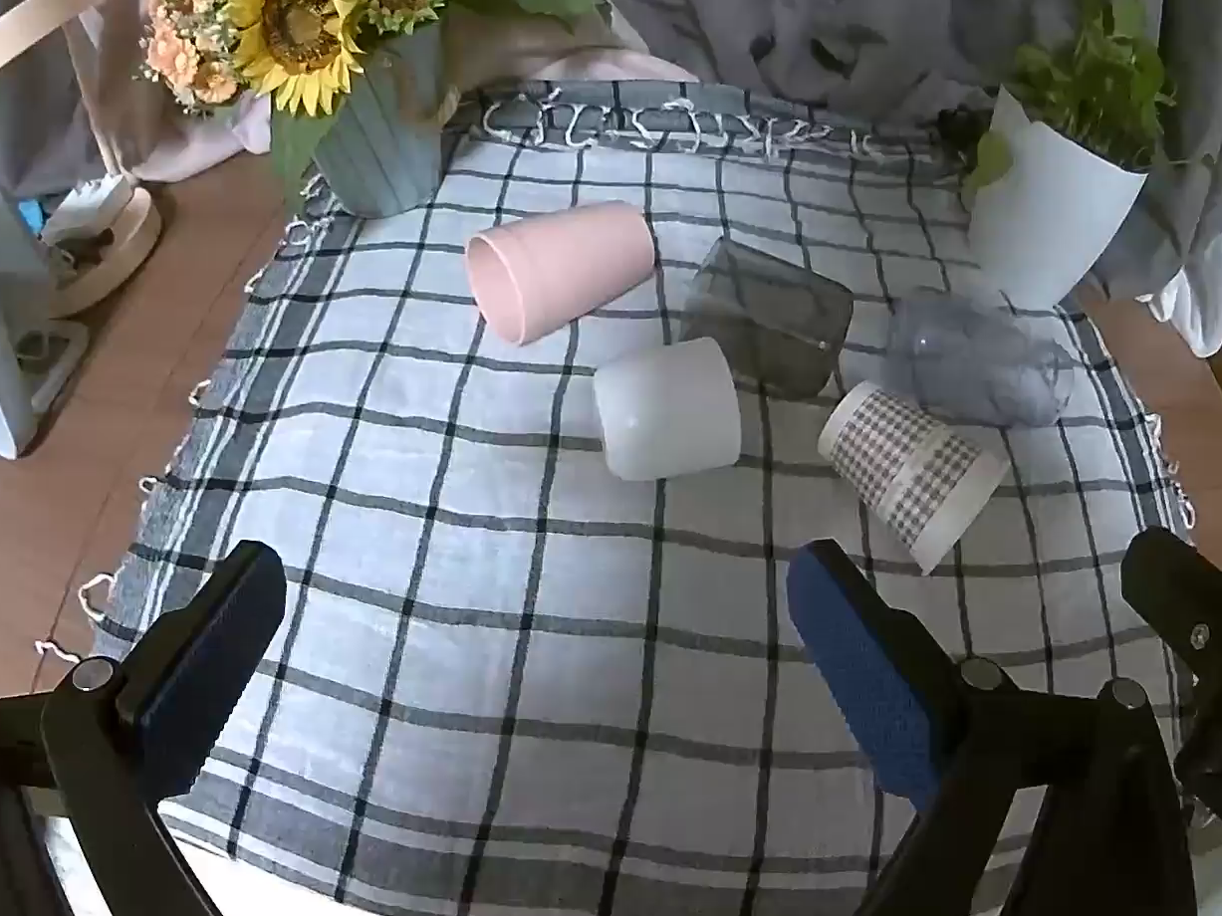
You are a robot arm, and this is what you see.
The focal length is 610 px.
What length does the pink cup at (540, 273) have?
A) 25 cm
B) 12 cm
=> B) 12 cm
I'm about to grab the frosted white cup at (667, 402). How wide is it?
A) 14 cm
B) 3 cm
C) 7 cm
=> C) 7 cm
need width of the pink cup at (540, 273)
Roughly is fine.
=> 7 cm
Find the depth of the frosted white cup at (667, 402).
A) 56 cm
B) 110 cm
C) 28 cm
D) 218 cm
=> C) 28 cm
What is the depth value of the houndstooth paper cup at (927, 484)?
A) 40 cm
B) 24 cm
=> B) 24 cm
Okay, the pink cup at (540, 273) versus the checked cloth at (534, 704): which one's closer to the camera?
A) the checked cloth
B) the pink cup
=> A) the checked cloth
